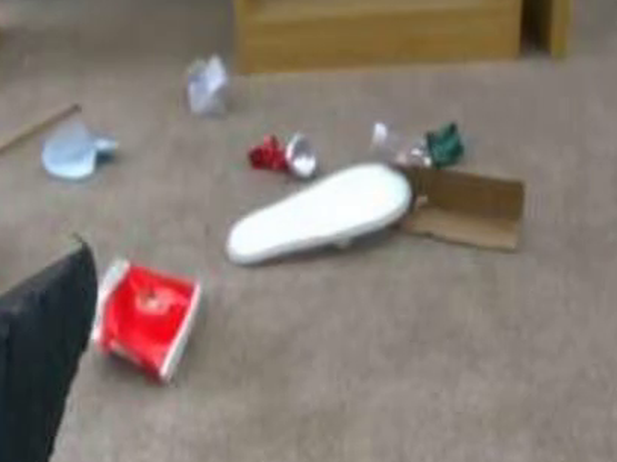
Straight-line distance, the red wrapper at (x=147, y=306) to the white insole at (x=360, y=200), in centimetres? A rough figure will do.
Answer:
31 centimetres or so.
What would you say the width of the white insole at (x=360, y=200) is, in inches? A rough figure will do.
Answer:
Maybe 3 inches.
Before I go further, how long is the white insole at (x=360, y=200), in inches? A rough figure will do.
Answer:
I'd put the white insole at (x=360, y=200) at 10 inches.
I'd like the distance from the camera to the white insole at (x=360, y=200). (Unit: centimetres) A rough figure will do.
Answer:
99 centimetres, roughly.
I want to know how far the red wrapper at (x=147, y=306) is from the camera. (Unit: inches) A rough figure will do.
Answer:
Estimated at 34 inches.
